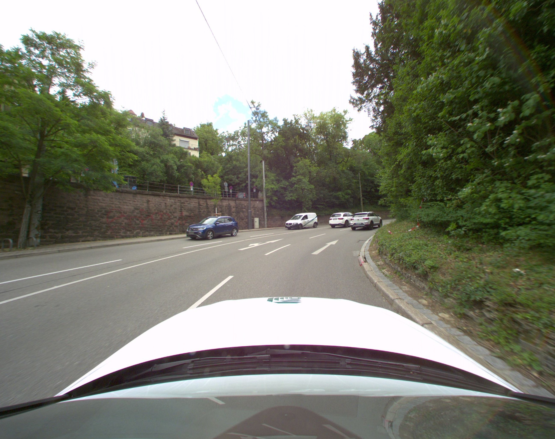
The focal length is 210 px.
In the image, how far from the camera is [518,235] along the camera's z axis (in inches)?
112

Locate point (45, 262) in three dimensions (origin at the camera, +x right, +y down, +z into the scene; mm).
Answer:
(-8037, 1481, 7090)

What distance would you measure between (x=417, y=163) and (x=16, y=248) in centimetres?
1800

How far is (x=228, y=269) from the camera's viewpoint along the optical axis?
20.4ft

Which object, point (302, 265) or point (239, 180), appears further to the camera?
point (239, 180)

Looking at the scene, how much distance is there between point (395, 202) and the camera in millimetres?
11385

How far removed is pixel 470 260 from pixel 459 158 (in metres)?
2.23

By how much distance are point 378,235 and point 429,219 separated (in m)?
3.36

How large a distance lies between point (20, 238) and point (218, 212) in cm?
1443

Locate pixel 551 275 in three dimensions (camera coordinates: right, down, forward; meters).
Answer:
(3.12, 0.65, 2.40)

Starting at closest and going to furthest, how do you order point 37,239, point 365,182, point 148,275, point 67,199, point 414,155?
point 148,275 < point 414,155 < point 37,239 < point 67,199 < point 365,182

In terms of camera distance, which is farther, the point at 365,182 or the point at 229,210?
the point at 365,182

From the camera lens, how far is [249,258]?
7.71m

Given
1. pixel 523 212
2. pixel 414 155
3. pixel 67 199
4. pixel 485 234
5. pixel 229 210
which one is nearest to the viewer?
pixel 523 212

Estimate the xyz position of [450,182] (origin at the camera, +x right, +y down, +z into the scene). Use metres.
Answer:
(4.41, -0.92, 5.41)

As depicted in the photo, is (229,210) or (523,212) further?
(229,210)

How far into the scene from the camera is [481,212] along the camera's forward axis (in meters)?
3.63

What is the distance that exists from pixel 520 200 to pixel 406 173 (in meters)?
4.57

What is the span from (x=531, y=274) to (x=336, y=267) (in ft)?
13.8

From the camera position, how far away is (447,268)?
11.4 ft

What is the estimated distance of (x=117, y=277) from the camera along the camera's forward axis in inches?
208

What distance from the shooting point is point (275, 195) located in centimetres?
3200

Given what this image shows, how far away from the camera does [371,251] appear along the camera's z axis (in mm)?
8156
